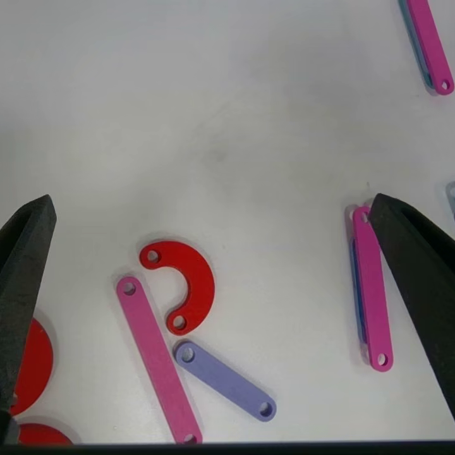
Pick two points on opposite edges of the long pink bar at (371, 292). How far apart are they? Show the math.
True span ≈ 13.0 cm
Edges: (361, 206), (382, 371)
Span in pixels = sqrt((382 - 361)^2 + (371 - 206)^2) = 166 px
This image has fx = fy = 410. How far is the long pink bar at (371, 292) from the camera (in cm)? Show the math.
Distance = focal length * true span / span in pixels = 410 * 13.0 / 166 = 32.1 cm
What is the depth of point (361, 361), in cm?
32.3
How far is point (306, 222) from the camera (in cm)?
32.9
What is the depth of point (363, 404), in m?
0.32
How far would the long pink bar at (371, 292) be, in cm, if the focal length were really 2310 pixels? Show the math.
Distance = focal length * true span / span in pixels = 2310 * 13.0 / 166 = 180.9 cm
